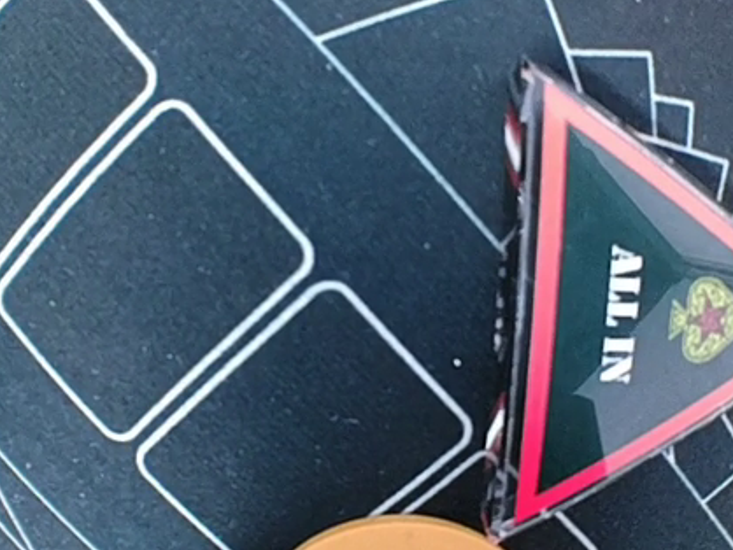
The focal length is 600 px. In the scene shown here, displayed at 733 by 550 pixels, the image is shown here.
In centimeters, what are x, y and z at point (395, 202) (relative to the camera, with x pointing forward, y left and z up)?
(8.3, -0.4, 1.0)

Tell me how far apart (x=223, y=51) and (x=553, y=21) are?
48 mm

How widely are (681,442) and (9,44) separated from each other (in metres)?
0.129

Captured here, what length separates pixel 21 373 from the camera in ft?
0.286

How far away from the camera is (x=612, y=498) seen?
3.51 inches

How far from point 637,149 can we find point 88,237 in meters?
0.080

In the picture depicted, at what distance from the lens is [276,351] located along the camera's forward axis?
0.086 m

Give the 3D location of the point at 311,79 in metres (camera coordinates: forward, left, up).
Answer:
(0.081, 0.008, 0.028)

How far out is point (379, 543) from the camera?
83 millimetres

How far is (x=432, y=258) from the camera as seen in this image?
84 millimetres

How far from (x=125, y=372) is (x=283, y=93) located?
0.048 meters

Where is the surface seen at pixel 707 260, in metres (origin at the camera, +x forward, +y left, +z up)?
(0.073, -0.047, 0.002)

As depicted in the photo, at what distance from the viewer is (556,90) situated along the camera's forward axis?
0.233 feet

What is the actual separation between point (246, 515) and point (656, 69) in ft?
0.314

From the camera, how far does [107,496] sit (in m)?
0.090

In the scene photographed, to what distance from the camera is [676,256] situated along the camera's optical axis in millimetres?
73

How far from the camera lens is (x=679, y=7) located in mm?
79

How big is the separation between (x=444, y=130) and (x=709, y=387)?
5.4 centimetres
